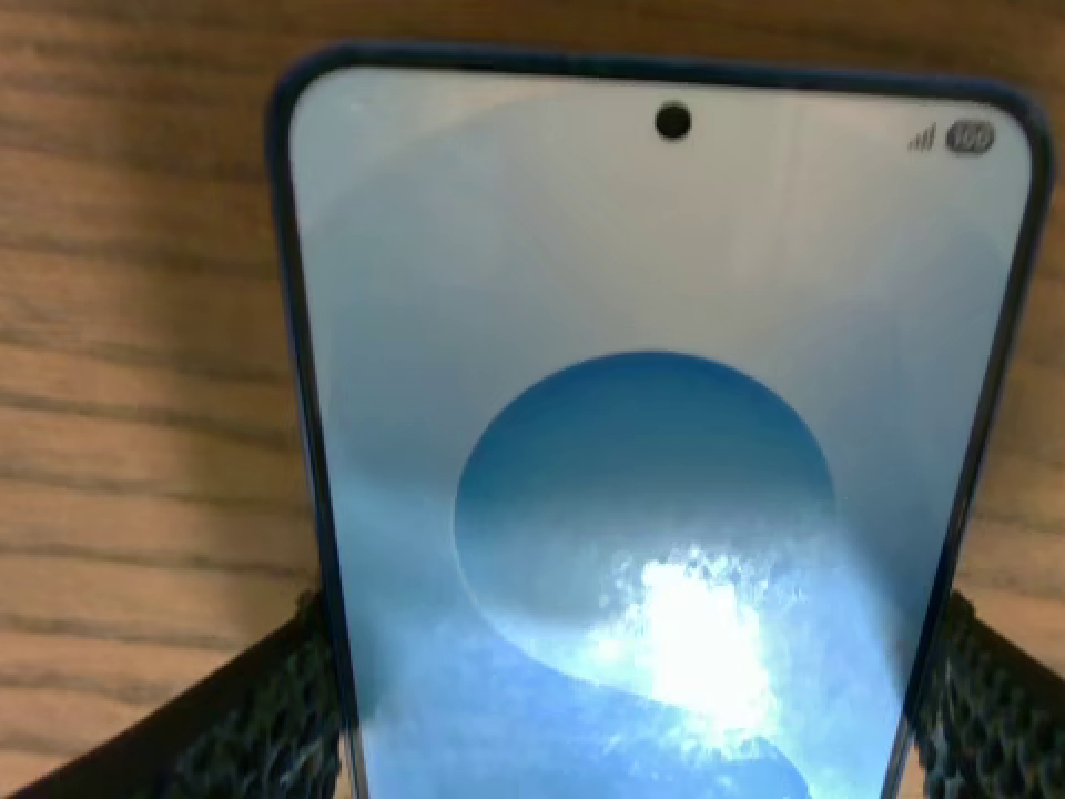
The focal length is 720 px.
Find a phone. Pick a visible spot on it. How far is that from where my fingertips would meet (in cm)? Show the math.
Where the fingertips would meet: at (633, 655), depth ≈ 9.5 cm
Phone: at (657, 269), depth ≈ 6.8 cm
Ahead = object depth - fingertip depth = 6.8 - 9.5 = -2.7 cm
Right of the fingertips ≈ 0.3 cm
Down from the fingertips ≈ -4.6 cm
Total distance = √(ahead² + right² + down²) = √((-2.7)² + 0.3² + (-4.6)²) = 5.3 cm
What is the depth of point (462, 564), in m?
0.080
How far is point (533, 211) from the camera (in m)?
0.065
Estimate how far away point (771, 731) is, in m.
0.091
